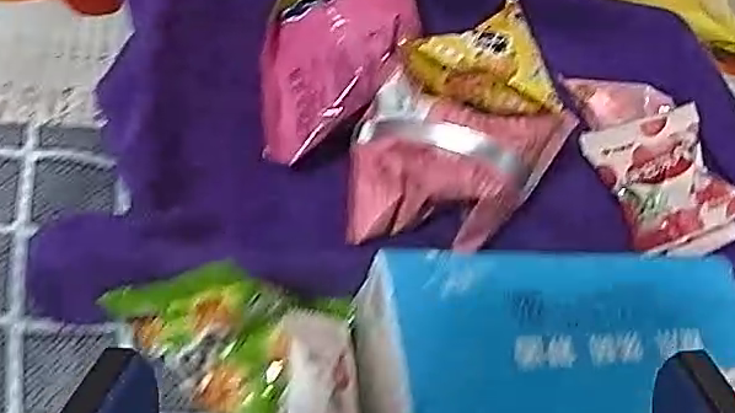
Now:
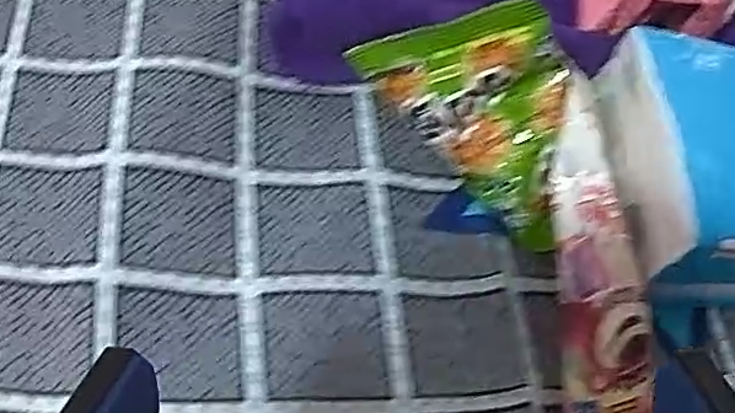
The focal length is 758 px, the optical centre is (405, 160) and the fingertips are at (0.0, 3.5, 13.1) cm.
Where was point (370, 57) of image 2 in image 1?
[119, 303]
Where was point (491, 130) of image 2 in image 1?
[227, 378]
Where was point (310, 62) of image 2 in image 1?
[69, 308]
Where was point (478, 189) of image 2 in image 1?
out of view
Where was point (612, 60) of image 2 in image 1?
[365, 286]
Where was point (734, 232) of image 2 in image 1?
out of view
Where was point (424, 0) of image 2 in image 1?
[161, 249]
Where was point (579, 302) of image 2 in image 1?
out of view
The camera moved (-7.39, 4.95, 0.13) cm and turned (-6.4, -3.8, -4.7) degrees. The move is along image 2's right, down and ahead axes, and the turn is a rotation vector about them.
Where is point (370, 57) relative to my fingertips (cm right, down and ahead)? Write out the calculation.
In image 1: (119, 303)
Lens distortion: too large to triangulate
Depth ≈ 25.6 cm
Right of the camera = (x - centre x) · depth / focal length = (370 - 405) · 25.6 / 758 = -1.2 cm
Down from the camera = (y - centre y) · depth / focal length = (57 - 160) · 25.6 / 758 = -3.5 cm
From the fingertips = (right, down, depth) - fingertips = (-1.2, -3.5, 25.6) - (0.0, 3.5, 13.1) = (-1.2, -7.0, 12.5) cm
Is that point where the fingertips would close? no
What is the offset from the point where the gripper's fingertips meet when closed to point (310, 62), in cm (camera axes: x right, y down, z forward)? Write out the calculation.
In image 1: (69, 308)
Lens distortion: too large to triangulate
Depth ≈ 26.1 cm
Right of the camera = (x - centre x) · depth / focal length = (310 - 405) · 26.1 / 758 = -3.3 cm
Down from the camera = (y - centre y) · depth / focal length = (62 - 160) · 26.1 / 758 = -3.4 cm
From the fingertips = (right, down, depth) - fingertips = (-3.3, -3.4, 26.1) - (0.0, 3.5, 13.1) = (-3.3, -6.9, 13.0) cm
Is that point where the fingertips would close? no
